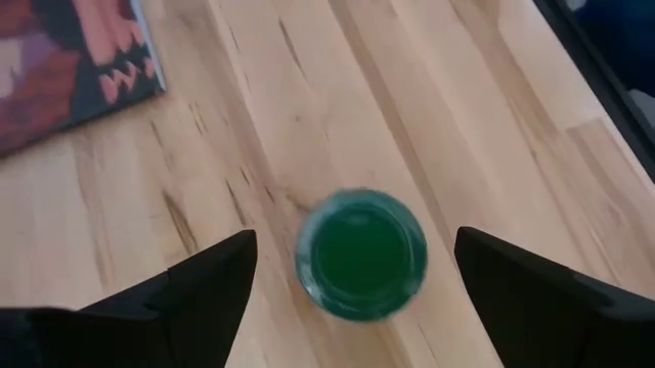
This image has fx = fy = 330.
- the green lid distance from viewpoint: 11 centimeters
